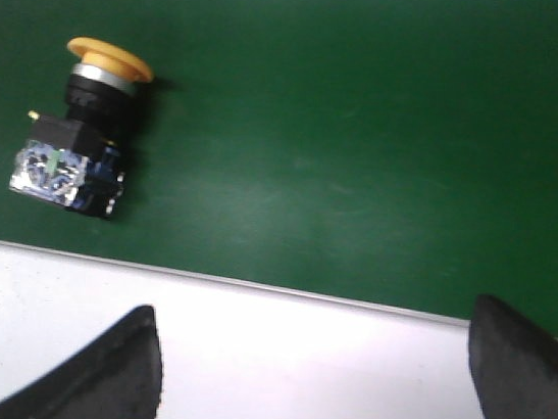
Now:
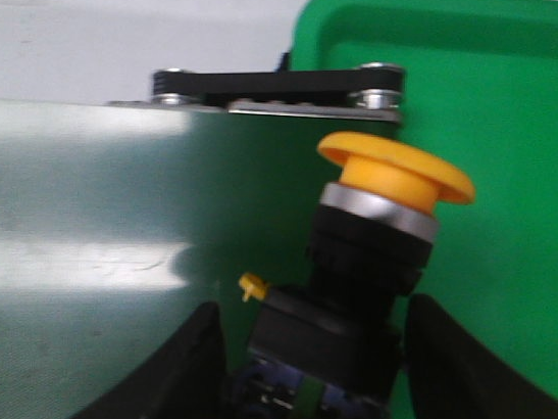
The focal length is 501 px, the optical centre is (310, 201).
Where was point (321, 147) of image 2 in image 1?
moved
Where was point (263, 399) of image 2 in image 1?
on the gripper
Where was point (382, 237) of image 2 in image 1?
moved
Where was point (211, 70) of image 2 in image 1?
out of view
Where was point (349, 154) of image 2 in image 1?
moved
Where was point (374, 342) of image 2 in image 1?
on the gripper
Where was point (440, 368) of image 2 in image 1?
on the gripper
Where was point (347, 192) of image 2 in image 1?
moved
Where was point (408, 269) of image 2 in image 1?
moved
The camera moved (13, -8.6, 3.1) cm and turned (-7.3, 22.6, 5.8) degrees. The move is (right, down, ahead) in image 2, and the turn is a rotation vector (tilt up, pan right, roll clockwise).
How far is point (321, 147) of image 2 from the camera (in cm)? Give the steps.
Same point in image 1: it moved, so can't triangulate
Depth by eye ≈ 13.1 cm
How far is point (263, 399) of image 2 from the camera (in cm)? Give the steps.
Same point in image 1: it moves with the camera, so can't triangulate
Depth by eye ≈ 7.5 cm
